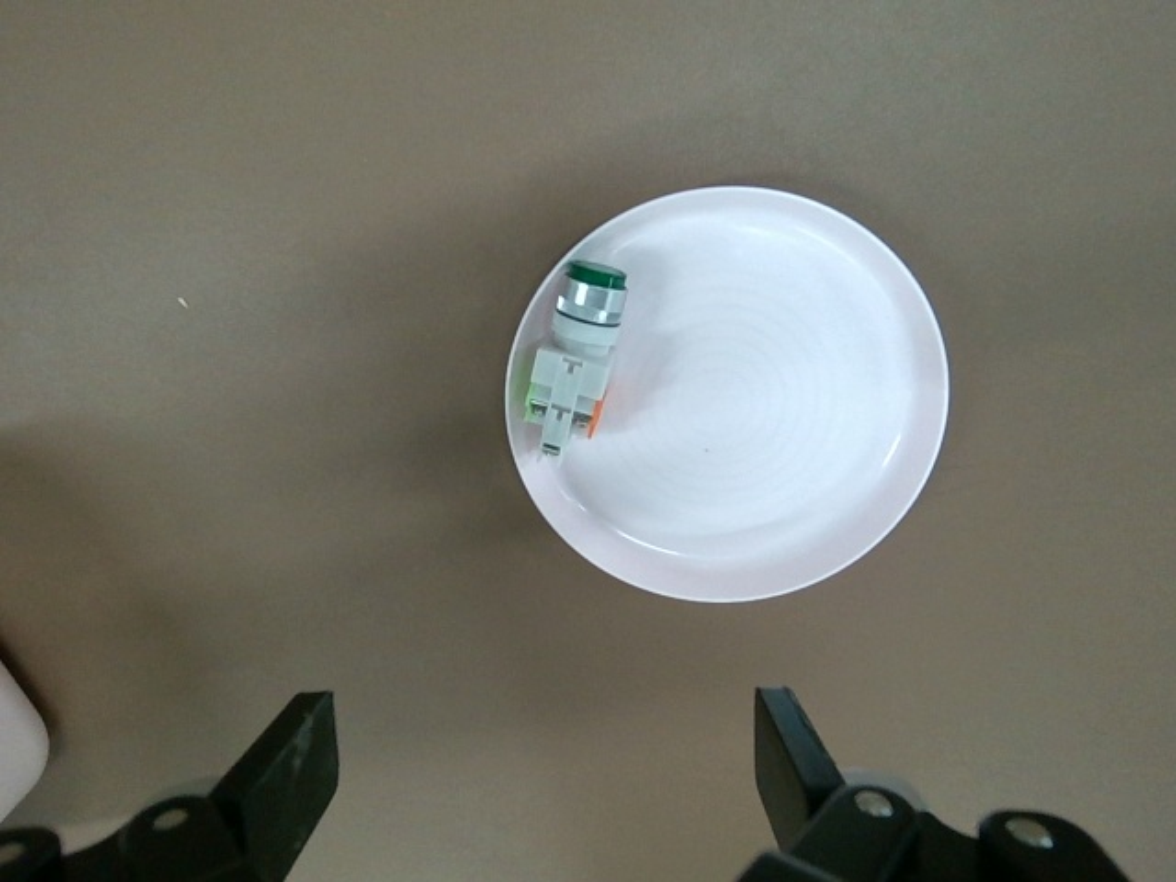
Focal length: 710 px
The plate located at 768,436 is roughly 0.18 meters across.
